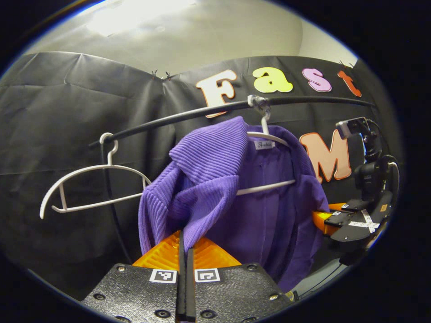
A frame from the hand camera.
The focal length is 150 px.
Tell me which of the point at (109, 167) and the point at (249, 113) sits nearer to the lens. point at (109, 167)
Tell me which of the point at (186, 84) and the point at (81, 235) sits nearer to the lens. point at (81, 235)
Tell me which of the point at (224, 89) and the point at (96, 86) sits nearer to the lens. point at (96, 86)
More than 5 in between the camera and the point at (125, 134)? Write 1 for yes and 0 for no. 1
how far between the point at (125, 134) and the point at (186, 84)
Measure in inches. 35.9
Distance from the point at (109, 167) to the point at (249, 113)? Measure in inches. 28.7
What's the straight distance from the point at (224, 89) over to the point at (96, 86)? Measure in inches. 28.8
